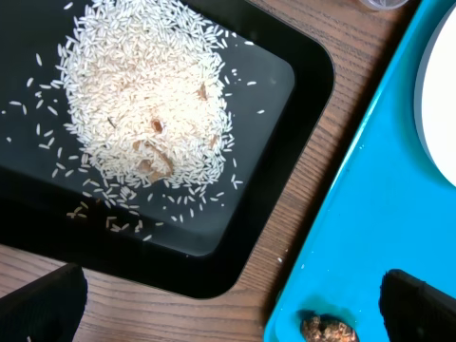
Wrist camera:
> Given the gripper's current pointing direction, how far ahead of the fingertips is the black tray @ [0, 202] in inches? Tell me briefly.
Roughly 4.1 in ahead of the tips.
> Give the lateral move that would center the gripper on the black tray. I need it in inches. Tell me briefly.
6.2 in to the left.
